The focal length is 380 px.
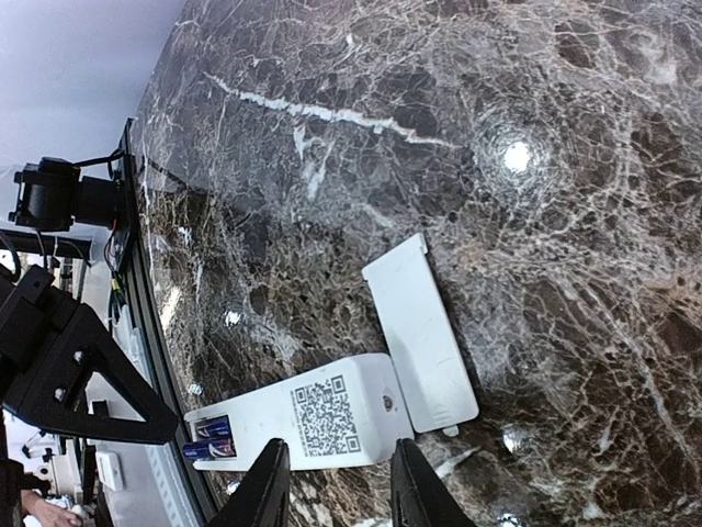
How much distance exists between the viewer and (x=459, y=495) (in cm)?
10.1

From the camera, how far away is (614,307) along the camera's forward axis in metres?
0.078

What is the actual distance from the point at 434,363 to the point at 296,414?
0.173 feet

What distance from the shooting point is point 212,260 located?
0.759ft

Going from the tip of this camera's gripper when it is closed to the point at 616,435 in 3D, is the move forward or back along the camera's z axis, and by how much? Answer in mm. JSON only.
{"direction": "back", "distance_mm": 21}

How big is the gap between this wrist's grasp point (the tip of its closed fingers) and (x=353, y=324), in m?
0.056

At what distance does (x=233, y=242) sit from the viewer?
21.4 centimetres

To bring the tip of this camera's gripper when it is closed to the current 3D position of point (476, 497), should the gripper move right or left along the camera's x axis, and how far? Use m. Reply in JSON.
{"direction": "right", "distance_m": 0.042}

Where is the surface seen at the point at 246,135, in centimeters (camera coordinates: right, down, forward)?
(-5.8, -7.9, 21.8)

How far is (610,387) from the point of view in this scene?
0.076 m

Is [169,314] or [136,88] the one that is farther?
[136,88]

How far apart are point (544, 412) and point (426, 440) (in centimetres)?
4.2

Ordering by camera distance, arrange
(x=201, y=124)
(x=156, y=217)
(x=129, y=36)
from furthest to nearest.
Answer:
1. (x=129, y=36)
2. (x=156, y=217)
3. (x=201, y=124)

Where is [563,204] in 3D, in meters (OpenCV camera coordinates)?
(0.061, -0.016, 0.091)

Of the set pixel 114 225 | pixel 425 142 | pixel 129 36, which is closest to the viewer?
pixel 425 142

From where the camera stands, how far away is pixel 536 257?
0.312 feet

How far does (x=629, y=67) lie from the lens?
0.247ft

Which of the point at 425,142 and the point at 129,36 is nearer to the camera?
the point at 425,142

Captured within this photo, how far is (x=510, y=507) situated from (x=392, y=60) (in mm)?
168

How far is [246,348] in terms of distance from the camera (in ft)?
0.634

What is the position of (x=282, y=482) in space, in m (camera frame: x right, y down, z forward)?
(-0.015, 0.055, 0.083)

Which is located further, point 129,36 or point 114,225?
point 129,36

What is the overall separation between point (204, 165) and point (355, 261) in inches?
6.85

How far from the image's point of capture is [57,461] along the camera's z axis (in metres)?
0.681

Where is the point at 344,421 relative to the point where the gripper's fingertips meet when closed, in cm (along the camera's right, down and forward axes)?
(0.1, -0.3, 1.7)

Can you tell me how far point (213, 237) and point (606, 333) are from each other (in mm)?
218

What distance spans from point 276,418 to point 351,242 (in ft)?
0.245
